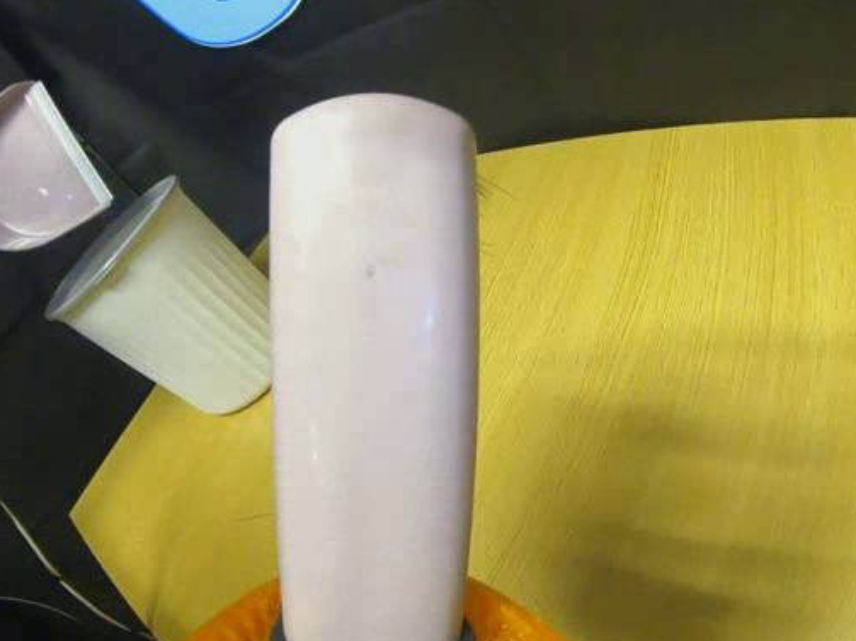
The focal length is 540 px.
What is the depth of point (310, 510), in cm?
9.2
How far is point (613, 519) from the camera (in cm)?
28.8
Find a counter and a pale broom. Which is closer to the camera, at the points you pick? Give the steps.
Counter: at (792, 405), depth: about 24.6 cm
Pale broom: at (375, 405), depth: about 8.7 cm
Comparison: 8.7 < 24.6
Answer: pale broom
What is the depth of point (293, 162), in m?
0.089
